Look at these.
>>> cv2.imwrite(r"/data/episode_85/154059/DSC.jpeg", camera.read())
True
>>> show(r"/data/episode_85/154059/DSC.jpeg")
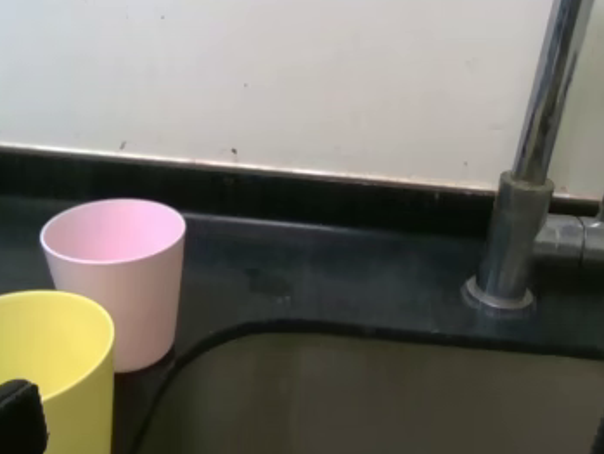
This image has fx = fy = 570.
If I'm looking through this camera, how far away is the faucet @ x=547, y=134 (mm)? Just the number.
367

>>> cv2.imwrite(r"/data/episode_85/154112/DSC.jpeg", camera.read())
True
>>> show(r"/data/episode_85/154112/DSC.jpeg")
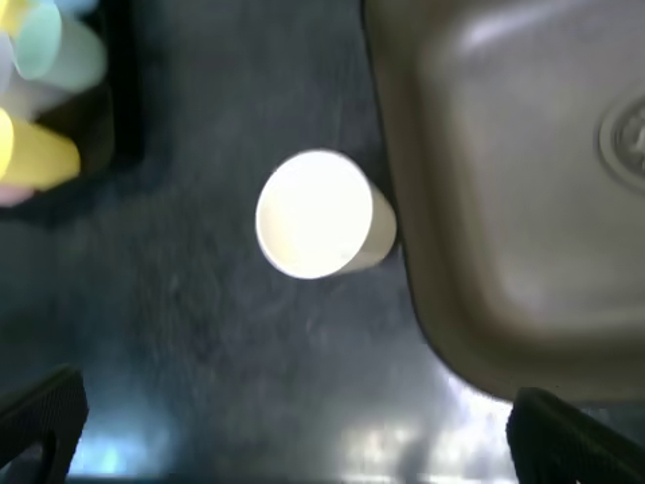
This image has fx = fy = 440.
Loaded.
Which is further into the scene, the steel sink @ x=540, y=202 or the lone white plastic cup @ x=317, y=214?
steel sink

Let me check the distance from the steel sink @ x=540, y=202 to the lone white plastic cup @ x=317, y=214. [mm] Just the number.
277

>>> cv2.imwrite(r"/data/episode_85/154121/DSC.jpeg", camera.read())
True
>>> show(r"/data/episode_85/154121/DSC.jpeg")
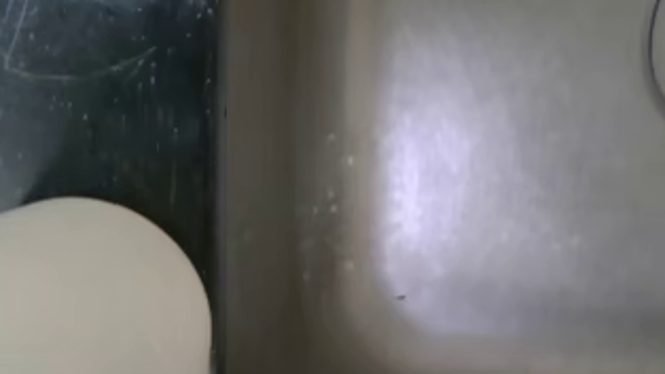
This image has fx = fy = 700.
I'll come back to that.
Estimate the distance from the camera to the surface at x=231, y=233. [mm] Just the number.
157

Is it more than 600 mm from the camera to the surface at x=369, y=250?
No

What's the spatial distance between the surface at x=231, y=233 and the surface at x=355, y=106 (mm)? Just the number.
165

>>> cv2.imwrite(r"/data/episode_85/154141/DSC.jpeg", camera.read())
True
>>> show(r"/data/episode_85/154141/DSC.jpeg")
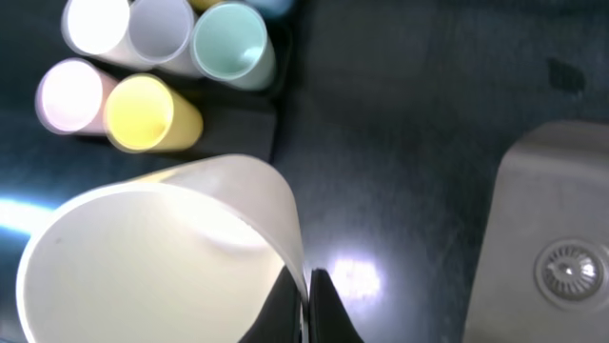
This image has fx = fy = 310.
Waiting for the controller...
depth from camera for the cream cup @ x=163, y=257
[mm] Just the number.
131

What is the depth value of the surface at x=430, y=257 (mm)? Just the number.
347

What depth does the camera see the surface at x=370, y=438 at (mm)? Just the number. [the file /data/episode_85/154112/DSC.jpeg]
320

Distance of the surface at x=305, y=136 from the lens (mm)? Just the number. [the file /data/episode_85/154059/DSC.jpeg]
488

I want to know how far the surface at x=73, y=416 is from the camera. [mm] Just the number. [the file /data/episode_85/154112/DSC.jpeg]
89

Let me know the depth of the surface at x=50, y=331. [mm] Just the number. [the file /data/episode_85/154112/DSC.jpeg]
488

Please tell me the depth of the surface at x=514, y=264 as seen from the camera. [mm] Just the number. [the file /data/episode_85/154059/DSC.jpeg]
396

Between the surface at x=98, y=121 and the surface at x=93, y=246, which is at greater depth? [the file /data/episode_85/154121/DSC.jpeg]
surface at x=98, y=121

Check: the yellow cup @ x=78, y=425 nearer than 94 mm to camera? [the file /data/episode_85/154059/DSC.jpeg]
No

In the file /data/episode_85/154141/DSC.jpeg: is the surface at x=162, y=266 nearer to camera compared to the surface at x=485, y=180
Yes

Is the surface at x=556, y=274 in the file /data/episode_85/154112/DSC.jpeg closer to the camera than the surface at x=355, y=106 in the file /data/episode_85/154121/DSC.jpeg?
No

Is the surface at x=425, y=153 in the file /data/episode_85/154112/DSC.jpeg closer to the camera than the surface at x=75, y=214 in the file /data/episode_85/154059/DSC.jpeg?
No

